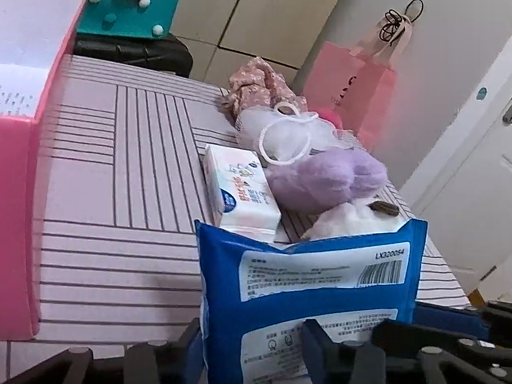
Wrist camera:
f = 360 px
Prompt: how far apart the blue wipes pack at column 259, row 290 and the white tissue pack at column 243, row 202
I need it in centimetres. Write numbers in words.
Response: Ten centimetres

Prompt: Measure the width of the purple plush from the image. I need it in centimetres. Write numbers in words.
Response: Three centimetres

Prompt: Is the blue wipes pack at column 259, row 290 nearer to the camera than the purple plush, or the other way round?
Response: The blue wipes pack

